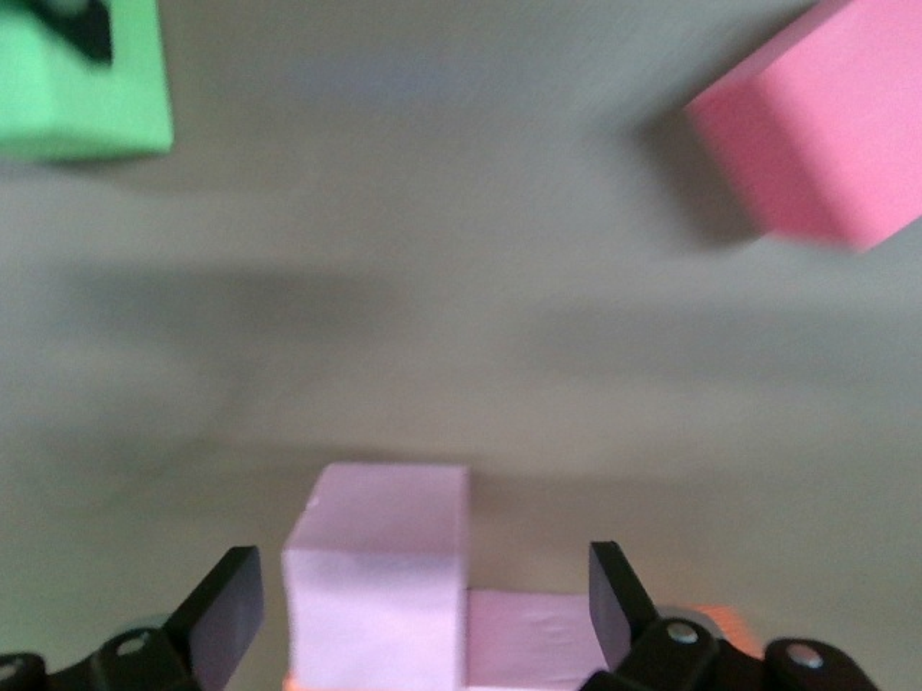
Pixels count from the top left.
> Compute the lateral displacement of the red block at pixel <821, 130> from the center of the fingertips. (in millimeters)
I need to move sideways to line up with the red block at pixel <821, 130>, and the move is 108 mm to the right.
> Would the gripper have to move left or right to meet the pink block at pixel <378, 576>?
In the photo, the pink block at pixel <378, 576> is found to the left of the gripper.
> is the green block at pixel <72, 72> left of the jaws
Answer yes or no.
Yes
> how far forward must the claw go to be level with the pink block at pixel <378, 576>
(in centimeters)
The fingertips would draw level with the pink block at pixel <378, 576> after a forward move of 2.4 cm.
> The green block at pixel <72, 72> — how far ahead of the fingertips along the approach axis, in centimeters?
Along the tool axis, the green block at pixel <72, 72> sits beyond the tool tip by 1.5 cm.
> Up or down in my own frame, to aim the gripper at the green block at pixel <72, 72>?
In the gripper's frame, pointing straight at the green block at pixel <72, 72> requires the gripper to move up.
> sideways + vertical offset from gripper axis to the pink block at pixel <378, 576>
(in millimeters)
To center the pink block at pixel <378, 576> on the tool axis, the gripper moves 18 mm to the left and 21 mm down.
